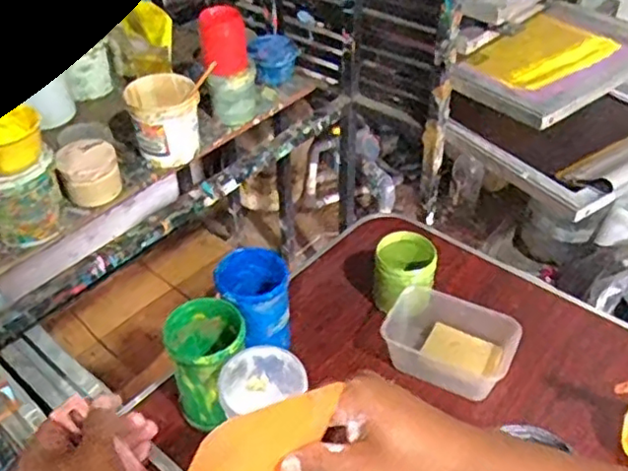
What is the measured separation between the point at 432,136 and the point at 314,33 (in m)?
0.342

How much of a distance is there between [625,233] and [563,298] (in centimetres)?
91.6

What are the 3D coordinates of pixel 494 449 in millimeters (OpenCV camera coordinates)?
(108, 129, 384)

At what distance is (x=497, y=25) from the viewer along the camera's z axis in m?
1.100

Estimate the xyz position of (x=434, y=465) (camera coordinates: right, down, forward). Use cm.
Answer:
(7.2, 13.8, 38.3)

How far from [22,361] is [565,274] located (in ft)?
5.071

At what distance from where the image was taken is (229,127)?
1207 mm

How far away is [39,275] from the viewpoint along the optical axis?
1858mm

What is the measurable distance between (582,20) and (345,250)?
75.3 cm

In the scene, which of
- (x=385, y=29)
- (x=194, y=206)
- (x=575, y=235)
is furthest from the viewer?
(x=575, y=235)

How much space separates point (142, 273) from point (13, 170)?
36.43 inches

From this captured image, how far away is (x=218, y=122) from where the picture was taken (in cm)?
120.3

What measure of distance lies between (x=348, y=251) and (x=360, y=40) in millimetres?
457

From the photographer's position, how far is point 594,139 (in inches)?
56.31

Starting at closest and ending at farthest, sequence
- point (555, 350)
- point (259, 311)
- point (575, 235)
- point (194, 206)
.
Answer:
1. point (259, 311)
2. point (555, 350)
3. point (194, 206)
4. point (575, 235)

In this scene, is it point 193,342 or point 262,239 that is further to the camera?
point 262,239

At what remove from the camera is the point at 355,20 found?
1243 mm

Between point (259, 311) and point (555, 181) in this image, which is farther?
point (555, 181)

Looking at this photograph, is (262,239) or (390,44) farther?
(262,239)

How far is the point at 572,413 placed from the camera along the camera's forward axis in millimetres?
835

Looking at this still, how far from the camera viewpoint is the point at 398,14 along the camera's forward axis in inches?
46.62

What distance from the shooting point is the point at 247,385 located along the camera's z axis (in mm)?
696

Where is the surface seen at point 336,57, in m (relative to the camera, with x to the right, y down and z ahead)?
(0.047, -0.372, 1.339)
